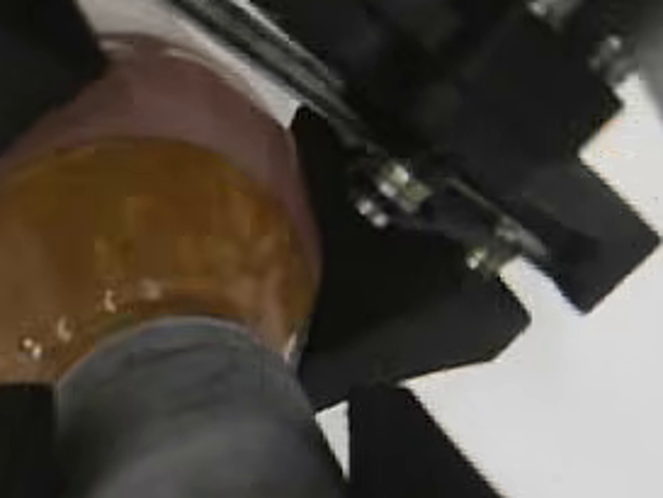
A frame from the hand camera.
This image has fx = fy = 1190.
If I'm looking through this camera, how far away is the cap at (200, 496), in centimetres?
10.4

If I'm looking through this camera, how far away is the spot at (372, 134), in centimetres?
13.6

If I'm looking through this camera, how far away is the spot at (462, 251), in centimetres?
16.6

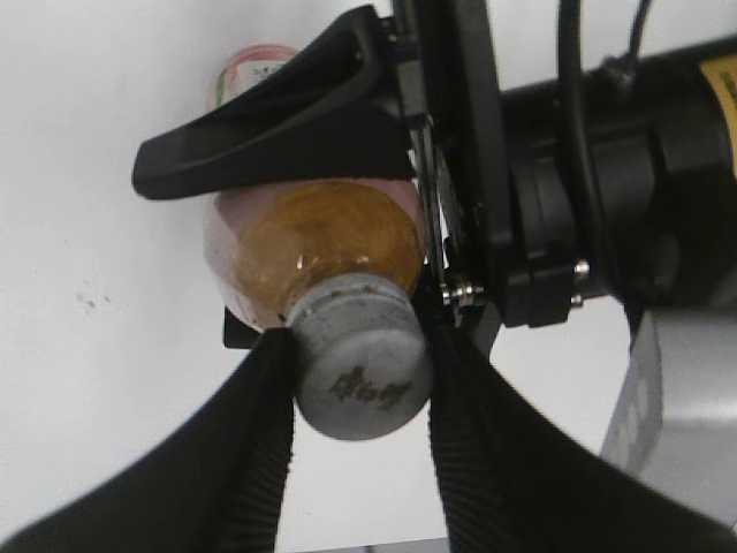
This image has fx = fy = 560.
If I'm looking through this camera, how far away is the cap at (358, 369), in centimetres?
10.4

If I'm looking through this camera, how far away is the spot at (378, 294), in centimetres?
11.2

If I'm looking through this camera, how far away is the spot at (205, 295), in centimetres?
34.2

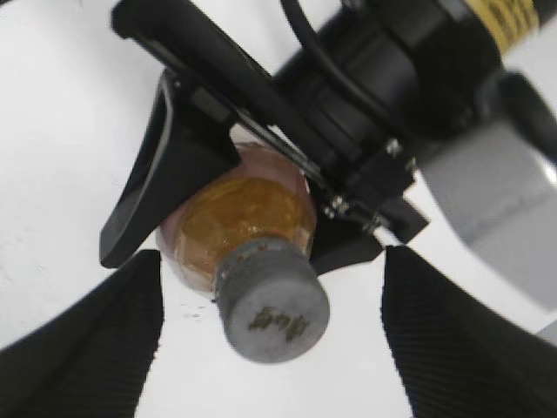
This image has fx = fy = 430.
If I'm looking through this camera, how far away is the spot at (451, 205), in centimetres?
8.5

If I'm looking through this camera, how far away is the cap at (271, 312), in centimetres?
10.9

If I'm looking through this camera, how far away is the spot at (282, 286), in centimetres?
10.6

